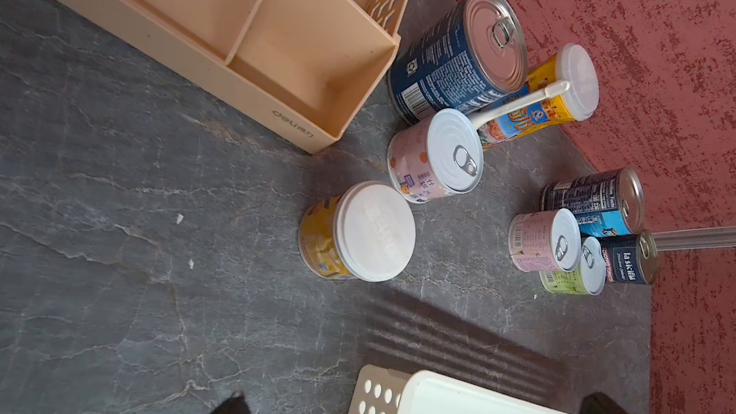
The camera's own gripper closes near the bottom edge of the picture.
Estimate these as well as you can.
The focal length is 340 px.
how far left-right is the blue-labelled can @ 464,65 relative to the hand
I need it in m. Right 0.042 m.
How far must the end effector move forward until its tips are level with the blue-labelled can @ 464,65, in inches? Approximately 9.7 in.
